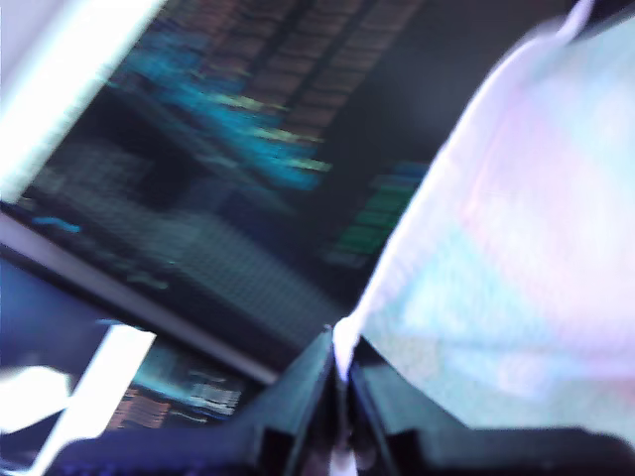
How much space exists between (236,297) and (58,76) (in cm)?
19.5

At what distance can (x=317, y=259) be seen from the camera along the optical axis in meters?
0.368

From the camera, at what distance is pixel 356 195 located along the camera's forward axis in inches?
14.17

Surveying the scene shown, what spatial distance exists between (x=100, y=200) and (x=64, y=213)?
0.025 metres

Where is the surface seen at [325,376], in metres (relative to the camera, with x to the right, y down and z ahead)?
(0.000, 0.030, 0.102)

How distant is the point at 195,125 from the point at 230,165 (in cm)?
3.6

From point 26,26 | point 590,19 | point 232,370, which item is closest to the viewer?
point 590,19

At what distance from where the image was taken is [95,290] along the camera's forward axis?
1.113 ft

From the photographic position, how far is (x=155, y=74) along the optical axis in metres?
0.299

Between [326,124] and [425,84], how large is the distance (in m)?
0.083

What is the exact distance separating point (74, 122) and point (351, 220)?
207 mm

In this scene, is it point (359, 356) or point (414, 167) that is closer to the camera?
point (359, 356)

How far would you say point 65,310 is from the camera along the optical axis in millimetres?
333

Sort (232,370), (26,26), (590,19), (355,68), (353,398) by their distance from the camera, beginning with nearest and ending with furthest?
(353,398), (590,19), (26,26), (355,68), (232,370)

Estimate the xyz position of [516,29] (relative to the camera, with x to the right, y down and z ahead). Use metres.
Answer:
(0.150, -0.167, 0.352)

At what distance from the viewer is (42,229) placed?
0.313 m

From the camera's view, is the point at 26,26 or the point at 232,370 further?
the point at 232,370

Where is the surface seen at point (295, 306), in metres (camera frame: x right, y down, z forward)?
(-0.024, 0.053, 0.374)

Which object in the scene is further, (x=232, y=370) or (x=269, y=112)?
(x=232, y=370)

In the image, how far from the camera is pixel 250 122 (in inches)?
12.83

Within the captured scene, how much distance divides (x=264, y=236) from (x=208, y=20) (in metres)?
0.156

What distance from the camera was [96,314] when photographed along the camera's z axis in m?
0.343

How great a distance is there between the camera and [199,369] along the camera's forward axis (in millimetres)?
381
